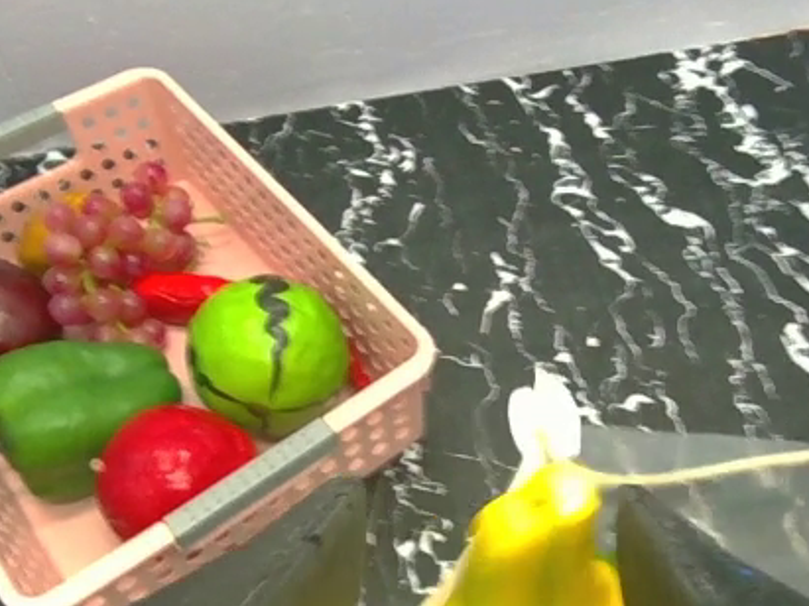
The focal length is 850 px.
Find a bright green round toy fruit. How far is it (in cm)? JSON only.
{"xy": [262, 333], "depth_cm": 40.9}
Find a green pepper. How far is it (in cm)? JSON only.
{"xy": [65, 388], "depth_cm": 40.4}
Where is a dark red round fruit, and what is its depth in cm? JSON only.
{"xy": [176, 451], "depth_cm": 38.2}
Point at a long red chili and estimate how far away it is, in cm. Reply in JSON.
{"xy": [170, 290], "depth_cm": 48.5}
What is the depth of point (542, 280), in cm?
53.4
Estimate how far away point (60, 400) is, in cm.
40.0
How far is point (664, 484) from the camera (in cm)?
45.5
